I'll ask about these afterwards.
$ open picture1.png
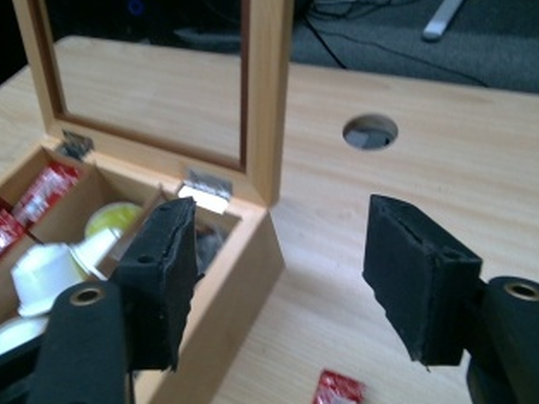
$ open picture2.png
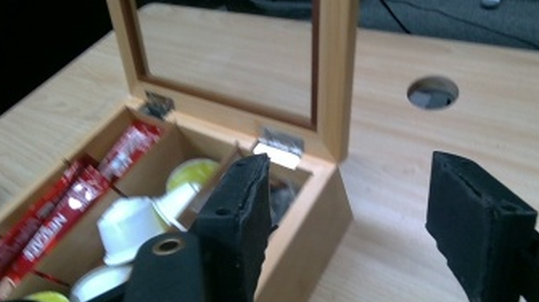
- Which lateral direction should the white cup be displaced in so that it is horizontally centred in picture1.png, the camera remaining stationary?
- right
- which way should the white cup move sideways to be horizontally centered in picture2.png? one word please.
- right
